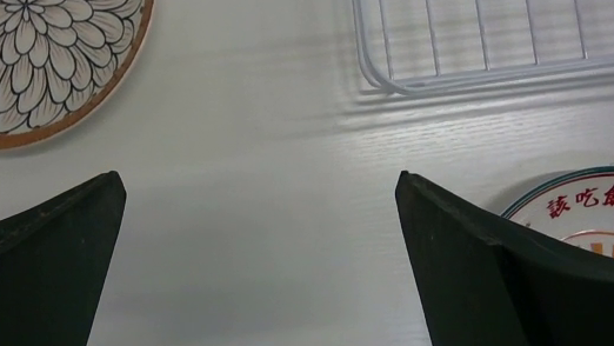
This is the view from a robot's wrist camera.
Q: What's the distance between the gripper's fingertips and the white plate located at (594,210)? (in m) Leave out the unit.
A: 0.253
